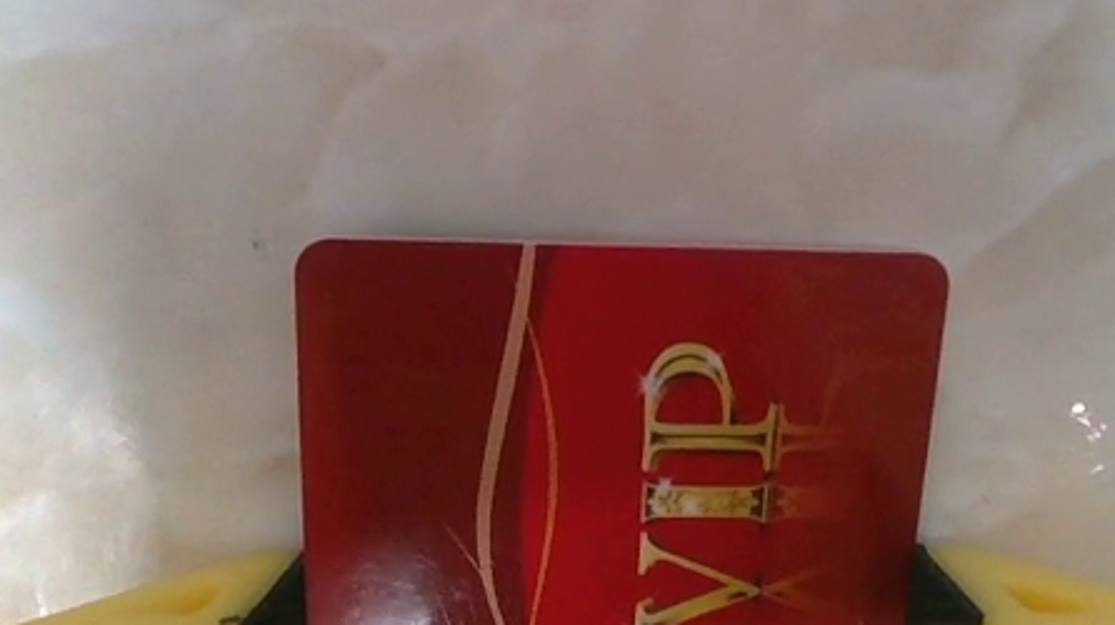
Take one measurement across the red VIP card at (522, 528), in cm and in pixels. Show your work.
True size: about 5.3 cm
Opposite edges: (306, 528), (913, 528)
Size in pixels = 913 - 306 = 607 px
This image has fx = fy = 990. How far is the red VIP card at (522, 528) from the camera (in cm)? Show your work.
Distance from the camera = focal length * true size / size in pixels = 990 * 5.3 / 607 = 8.6 cm
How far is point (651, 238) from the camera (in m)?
0.082
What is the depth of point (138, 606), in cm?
7.8
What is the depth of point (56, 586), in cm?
9.3
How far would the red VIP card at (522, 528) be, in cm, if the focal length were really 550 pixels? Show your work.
Distance from the camera = focal length * true size / size in pixels = 550 * 5.3 / 607 = 4.8 cm
